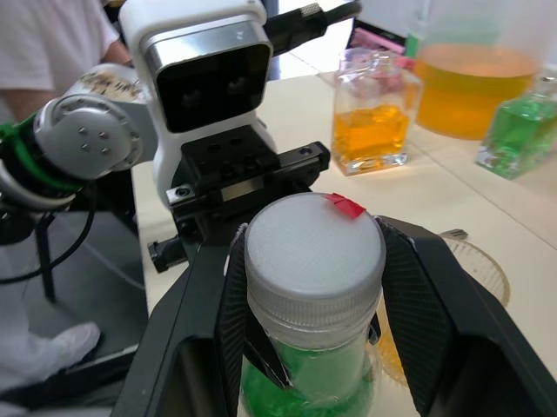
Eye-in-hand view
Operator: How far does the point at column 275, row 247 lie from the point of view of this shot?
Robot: About 8.7 cm.
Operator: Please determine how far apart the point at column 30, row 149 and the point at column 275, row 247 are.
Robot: About 20.9 cm.
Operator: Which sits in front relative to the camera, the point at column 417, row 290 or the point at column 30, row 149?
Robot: The point at column 417, row 290.
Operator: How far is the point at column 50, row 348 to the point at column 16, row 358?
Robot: About 11.4 cm.
